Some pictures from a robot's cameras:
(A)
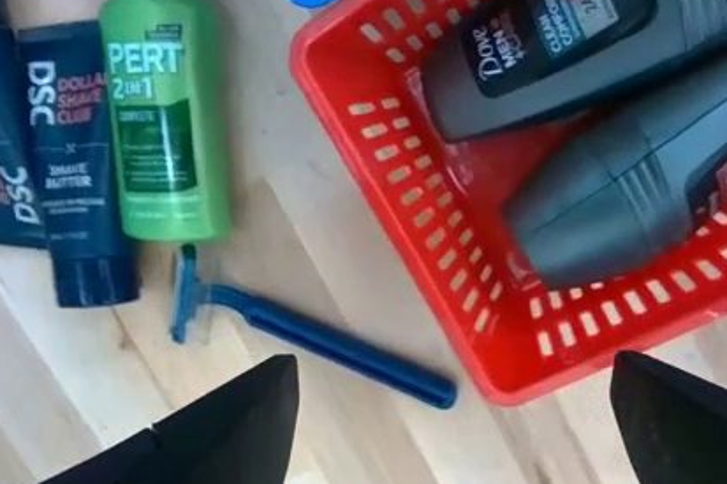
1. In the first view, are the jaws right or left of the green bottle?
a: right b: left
a
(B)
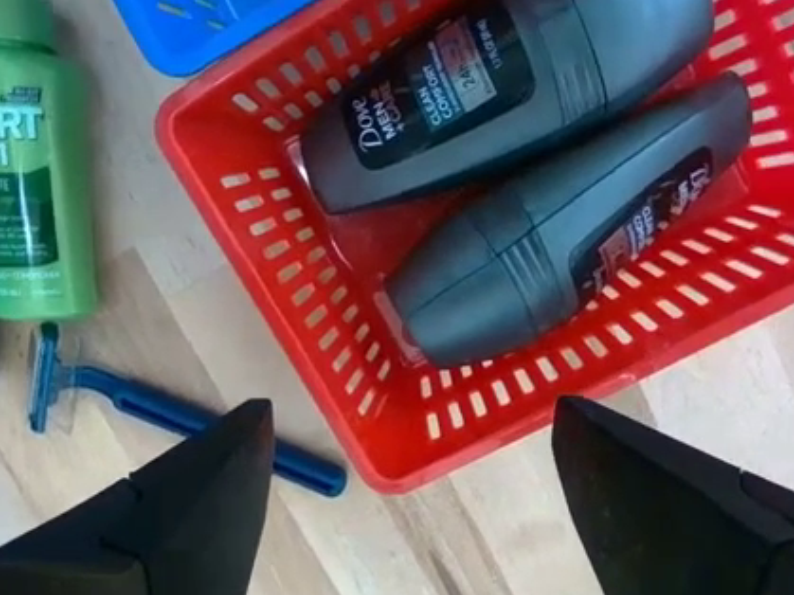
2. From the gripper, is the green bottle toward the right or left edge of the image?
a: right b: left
b
